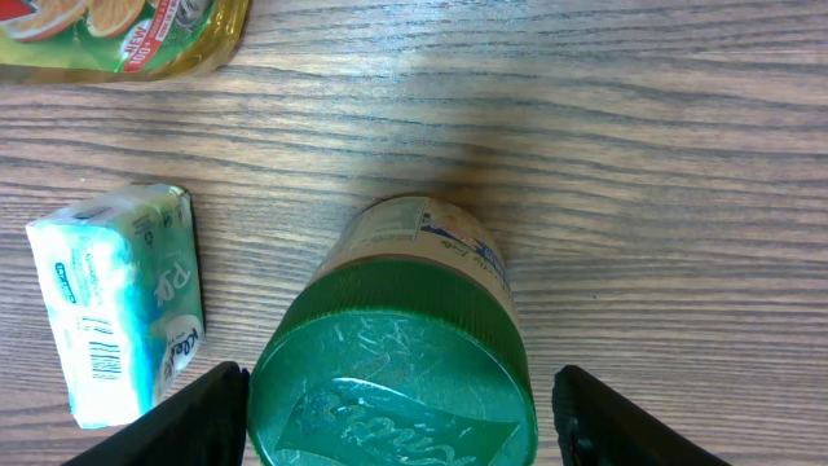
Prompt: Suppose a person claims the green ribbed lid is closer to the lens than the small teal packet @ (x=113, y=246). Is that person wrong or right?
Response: right

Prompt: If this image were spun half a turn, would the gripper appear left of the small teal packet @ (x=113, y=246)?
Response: yes

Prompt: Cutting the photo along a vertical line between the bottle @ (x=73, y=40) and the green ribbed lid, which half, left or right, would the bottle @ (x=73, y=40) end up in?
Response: left

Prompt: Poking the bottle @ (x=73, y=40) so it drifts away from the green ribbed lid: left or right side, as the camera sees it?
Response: right

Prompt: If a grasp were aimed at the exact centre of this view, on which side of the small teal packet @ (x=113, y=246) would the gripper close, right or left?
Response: right

